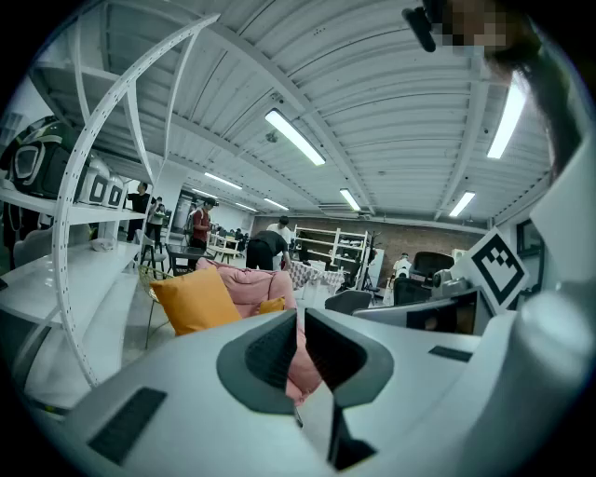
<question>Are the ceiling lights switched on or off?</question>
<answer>The ceiling lights are switched on.</answer>
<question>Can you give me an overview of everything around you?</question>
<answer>I'm in a large, busy room with a white ribbed ceiling, long strip lights and a brick wall at the far end. A white metal shelf stands on the left, and a pink seat with an orange cushion is just beyond my gripper. Several people are standing or working further back.</answer>
<question>How far is the chair at pixel <244, 279> away from the large cushion at pixel <196, 301>?</question>
<answer>Estimated: 0.41 m.</answer>
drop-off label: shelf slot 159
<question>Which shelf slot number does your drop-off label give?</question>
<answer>Slot 159</answer>
<question>From the point at <329, 118>, how far is the point at <272, 113>?</question>
<answer>Estimated: 0.81 m.</answer>
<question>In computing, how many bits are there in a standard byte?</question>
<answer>Eight bits</answer>
<question>distance from camera to the point at <329, 189>?</question>
<answer>Roughly 3.82 m from the viewpoint.</answer>
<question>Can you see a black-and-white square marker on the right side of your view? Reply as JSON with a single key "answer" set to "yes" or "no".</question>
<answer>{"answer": "yes"}</answer>
<question>How far does the camera sit from the chair at pixel <244, 279>?</question>
<answer>0.85 m from the camera.</answer>
